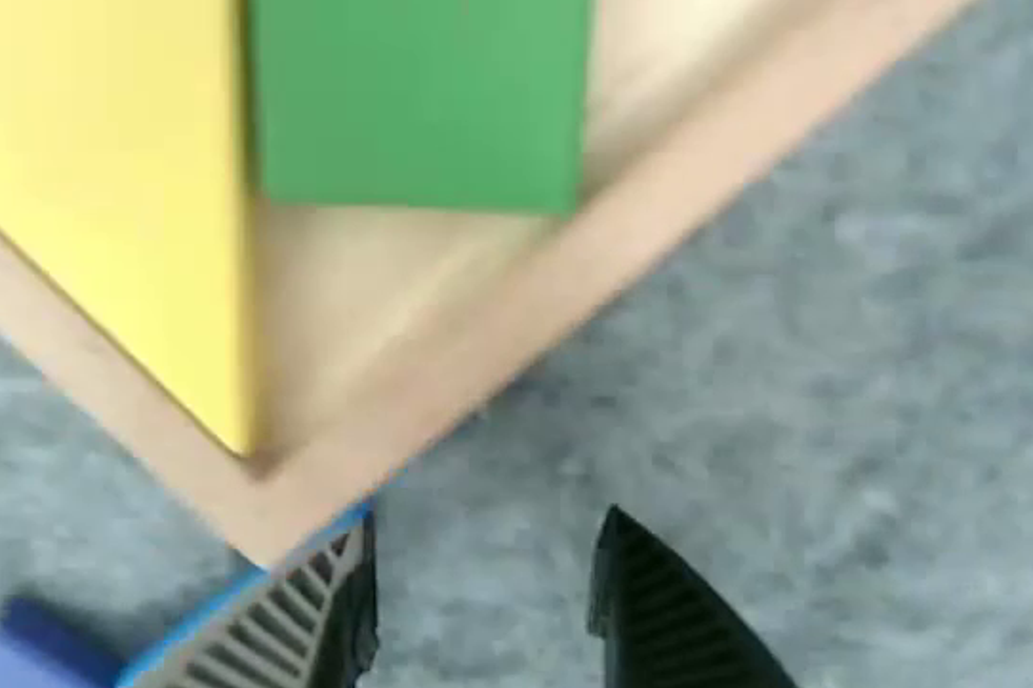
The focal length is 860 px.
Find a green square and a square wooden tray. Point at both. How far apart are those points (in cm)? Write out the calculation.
Green square: at (416, 88), depth: about 9.6 cm
Square wooden tray: at (399, 313), depth: about 11.3 cm
Difference across the image: about 2.3 cm
Depth difference = 11.3 - 9.6 = 1.7 cm
Straight-line distance = sqrt(difference across the image^2 + depth difference^2) = sqrt(2.3^2 + 1.7^2) = 2.9 cm
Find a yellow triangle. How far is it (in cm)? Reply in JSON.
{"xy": [73, 94], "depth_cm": 9.8}
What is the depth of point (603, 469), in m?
0.12
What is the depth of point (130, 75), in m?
0.10
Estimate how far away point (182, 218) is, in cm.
10.2
